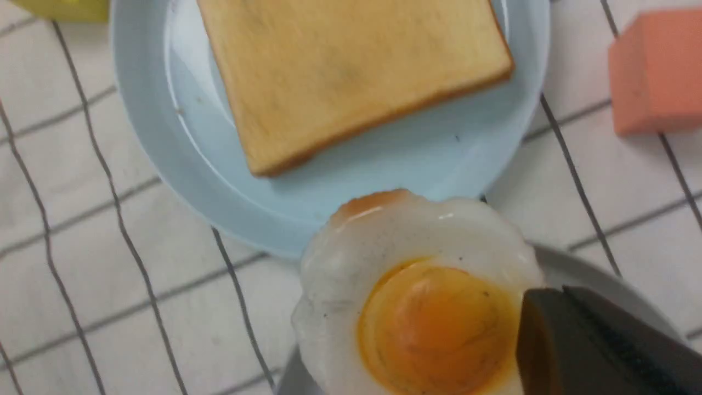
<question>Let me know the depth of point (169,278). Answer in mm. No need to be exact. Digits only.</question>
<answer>234</answer>
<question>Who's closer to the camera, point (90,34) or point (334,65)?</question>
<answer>point (334,65)</answer>
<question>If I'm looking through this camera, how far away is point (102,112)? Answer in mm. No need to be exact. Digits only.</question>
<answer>240</answer>
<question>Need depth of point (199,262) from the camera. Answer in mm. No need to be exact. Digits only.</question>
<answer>233</answer>
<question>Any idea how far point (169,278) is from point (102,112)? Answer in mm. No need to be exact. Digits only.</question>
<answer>86</answer>
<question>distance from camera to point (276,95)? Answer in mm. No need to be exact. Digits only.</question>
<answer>212</answer>
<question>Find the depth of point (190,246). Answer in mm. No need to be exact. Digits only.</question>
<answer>234</answer>
